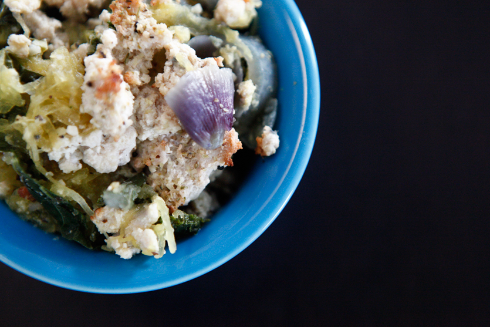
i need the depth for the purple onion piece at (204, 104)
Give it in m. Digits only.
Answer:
0.160
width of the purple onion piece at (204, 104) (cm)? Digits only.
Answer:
2.1
